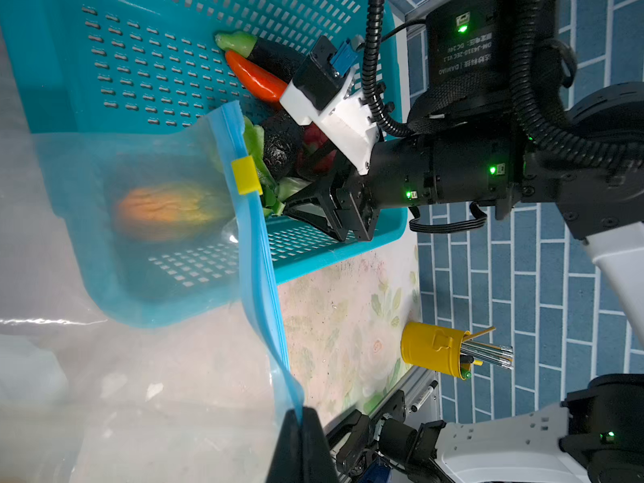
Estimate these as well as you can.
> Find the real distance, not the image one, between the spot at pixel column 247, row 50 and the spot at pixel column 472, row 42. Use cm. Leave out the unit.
22.1
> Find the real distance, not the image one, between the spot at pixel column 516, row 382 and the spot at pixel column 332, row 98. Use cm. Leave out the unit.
74.2
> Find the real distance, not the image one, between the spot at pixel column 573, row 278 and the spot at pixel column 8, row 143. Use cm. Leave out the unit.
81.2
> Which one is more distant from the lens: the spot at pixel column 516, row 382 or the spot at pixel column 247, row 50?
spot at pixel column 516, row 382
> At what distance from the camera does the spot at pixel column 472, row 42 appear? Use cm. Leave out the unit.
17.4
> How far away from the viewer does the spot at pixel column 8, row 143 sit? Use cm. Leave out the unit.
17.2
